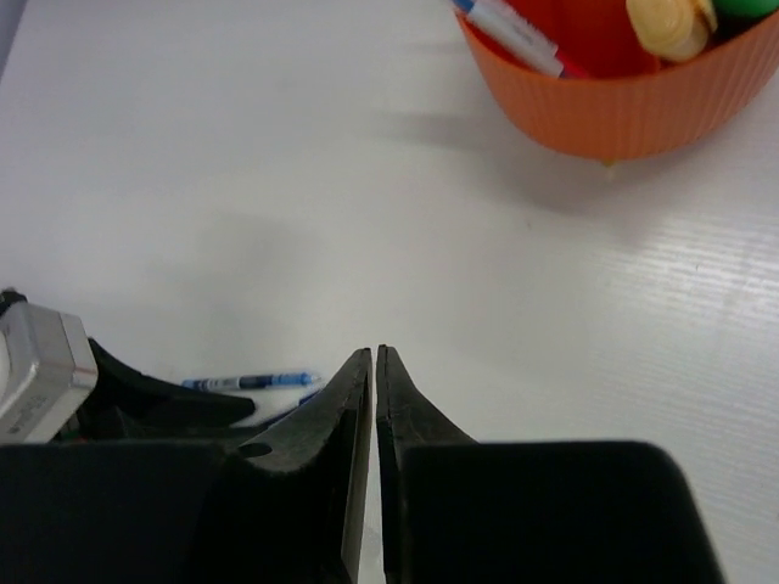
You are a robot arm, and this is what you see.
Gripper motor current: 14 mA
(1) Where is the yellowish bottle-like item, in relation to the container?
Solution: The yellowish item is inside the container.
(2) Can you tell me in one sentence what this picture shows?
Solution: A robot's dark gripper is over a pale, shiny surface, with a container holding a few items at the top right and a slim pen-like object lying at the lower left.
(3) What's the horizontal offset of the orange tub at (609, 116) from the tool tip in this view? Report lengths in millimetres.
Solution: Best guess: 98 mm to the right.
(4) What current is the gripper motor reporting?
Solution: The gripper motor is reporting 14 mA.
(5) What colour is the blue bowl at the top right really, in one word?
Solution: Orange
